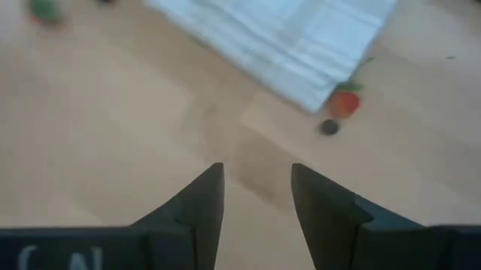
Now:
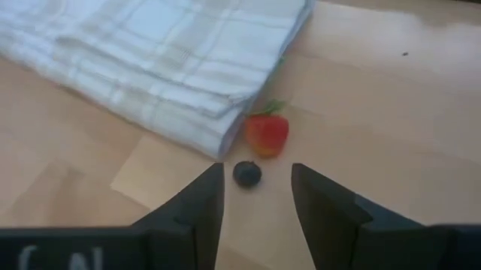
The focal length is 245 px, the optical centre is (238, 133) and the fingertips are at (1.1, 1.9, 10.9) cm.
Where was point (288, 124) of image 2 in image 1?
[359, 100]
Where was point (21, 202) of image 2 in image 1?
[179, 124]
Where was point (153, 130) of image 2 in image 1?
[269, 88]
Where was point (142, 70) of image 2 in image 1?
[265, 41]
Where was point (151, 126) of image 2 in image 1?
[269, 84]
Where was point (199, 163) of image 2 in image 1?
[298, 115]
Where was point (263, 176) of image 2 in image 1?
[340, 129]
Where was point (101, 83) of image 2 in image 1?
[234, 45]
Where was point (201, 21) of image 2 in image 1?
[309, 8]
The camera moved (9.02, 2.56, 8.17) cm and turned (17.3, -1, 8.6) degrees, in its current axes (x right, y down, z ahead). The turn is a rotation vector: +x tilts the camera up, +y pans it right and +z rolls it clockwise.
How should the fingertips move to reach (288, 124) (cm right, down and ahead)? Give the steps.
In image 1: (359, 100)
Lens distortion: small
Without the rotation = (359, 100) rotated by (-17.3, 1, -8.6) degrees = (363, 156)
Disparity in x = 363 - 288 = 75 px
Pixels from centre = 363 - 238 = 125 px
Depth = (focal length * move right - pixels from centre * move ahead) / disparity = (245 * 9.02 - 125 * 8.17) / 75 = (2209.9 - 1021.25) / 75 = 1188.65 / 75 = 15.8 cm
Right of the camera = (x - centre x) * depth / focal length = (288 - 238) * 15.8 / 245 = 3.2 cm
Down from the camera = (y - centre y) * depth / focal length = (124 - 133) * 15.8 / 245 = -0.6 cm
From the fingertips = (right, down, depth) - fingertips = (3.2, -0.6, 15.8) - (1.1, 1.9, 10.9) = (2.1, -2.5, 4.9) cm
Is that point where the fingertips would close? no
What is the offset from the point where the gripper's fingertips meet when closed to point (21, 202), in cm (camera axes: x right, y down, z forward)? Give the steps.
In image 1: (179, 124)
Lens distortion: small
Without the rotation = (179, 124) rotated by (-17.3, 1, -8.6) degrees = (186, 208)
Disparity in x = 186 - 21 = 165 px
Pixels from centre = 186 - 238 = -52 px
Depth = (focal length * move right - pixels from centre * move ahead) / disparity = (245 * 9.02 - (-52) * 8.17) / 165 = (2209.9 - (-424.84)) / 165 = 2634.74 / 165 = 16.0 cm
Right of the camera ~ -14.3 cm
Down from the camera ~ 4.6 cm
From the fingertips = (right, down, depth) - fingertips = (-14.3, 4.6, 16.0) - (1.1, 1.9, 10.9) = (-15.4, 2.7, 5.1) cm
Is that point where the fingertips would close? no
